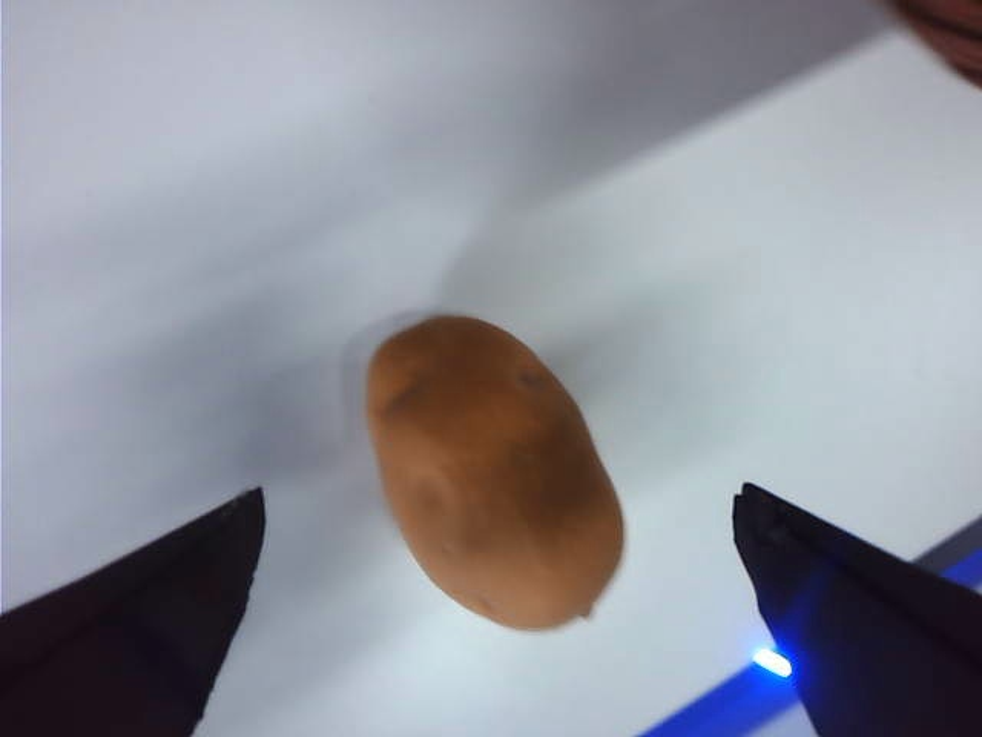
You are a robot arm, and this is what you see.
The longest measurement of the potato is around 8.7 cm.
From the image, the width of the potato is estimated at 5.6 cm.
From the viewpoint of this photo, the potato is 16.5 cm away.
